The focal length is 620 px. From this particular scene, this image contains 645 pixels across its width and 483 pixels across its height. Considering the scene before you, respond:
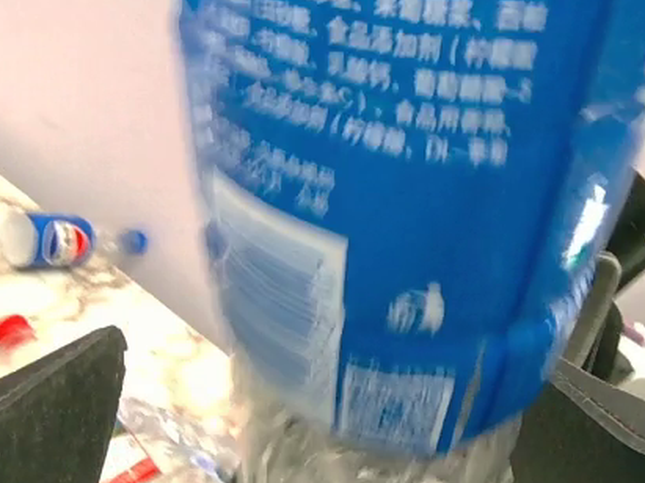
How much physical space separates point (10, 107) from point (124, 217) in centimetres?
19.0

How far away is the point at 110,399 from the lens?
0.14m

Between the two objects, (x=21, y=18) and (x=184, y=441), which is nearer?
(x=184, y=441)

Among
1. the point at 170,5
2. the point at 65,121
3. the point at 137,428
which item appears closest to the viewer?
the point at 137,428

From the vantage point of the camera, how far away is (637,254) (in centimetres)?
26.6

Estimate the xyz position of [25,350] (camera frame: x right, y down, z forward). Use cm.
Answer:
(-28.1, 10.3, 58.1)

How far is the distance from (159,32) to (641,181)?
59.0cm

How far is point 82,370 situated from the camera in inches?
4.90

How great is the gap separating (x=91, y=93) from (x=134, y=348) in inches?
12.13

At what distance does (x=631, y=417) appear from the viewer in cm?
8.9

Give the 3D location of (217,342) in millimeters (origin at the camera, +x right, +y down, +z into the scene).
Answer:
(-135, 131, 791)

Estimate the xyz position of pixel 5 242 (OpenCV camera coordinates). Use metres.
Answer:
(-0.340, 0.001, 0.663)

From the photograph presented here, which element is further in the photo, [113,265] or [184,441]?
[113,265]

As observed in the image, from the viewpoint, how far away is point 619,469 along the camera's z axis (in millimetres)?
81

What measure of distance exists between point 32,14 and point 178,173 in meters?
0.24

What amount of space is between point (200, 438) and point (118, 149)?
0.36m

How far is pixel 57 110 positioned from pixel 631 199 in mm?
687

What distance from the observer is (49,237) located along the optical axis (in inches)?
25.32

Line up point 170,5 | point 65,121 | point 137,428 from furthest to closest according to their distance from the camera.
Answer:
1. point 65,121
2. point 170,5
3. point 137,428

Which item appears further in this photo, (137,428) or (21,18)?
(21,18)

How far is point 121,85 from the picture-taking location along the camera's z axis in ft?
2.40

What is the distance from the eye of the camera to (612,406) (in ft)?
0.30

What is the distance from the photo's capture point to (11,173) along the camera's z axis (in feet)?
2.50
